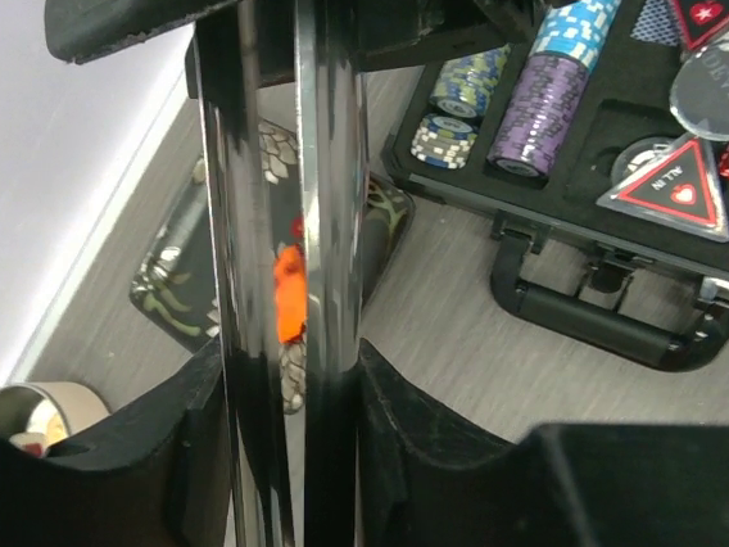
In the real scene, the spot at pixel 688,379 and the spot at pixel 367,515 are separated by 0.34m, point to point.
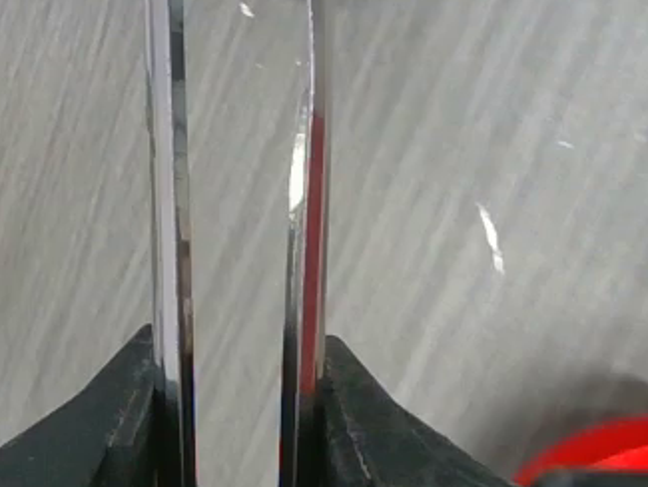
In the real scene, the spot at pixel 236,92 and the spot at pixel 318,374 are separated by 0.22m, point to point.
